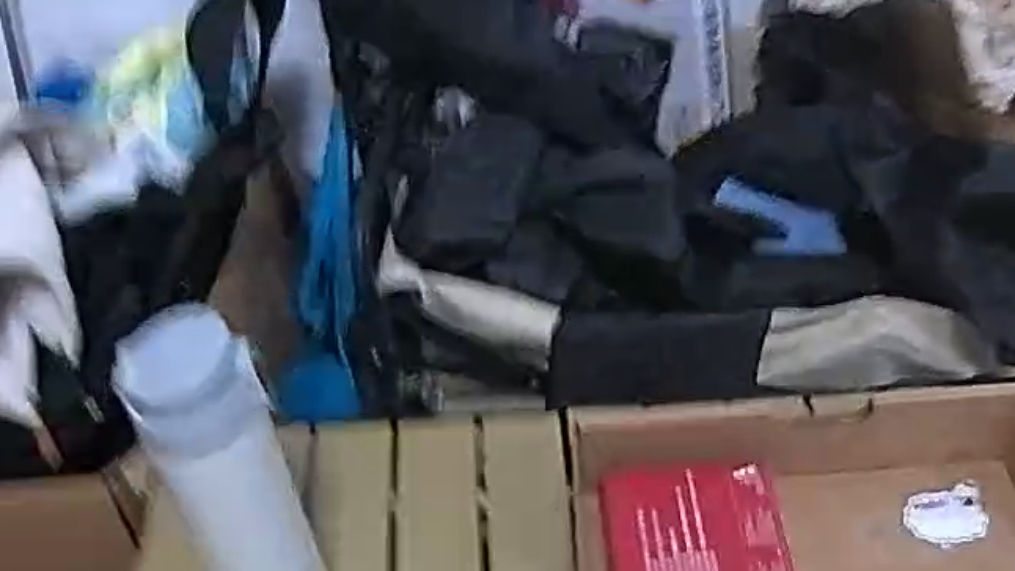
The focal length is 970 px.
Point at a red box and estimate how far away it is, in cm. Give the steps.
Location: (695, 546)
Edge pixels: (606, 562), (786, 539)
Size in the image = sqrt((786 - 606)^2 + (562 - 539)^2) = 181 px
Real size: about 10.5 cm
Depth = focal length * real size / size in the image = 970 * 10.5 / 181 = 56.3 cm
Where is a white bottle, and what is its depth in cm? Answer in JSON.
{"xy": [189, 383], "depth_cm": 38.3}
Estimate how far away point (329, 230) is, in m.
0.875
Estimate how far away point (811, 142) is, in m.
0.877
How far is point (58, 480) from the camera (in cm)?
60.6
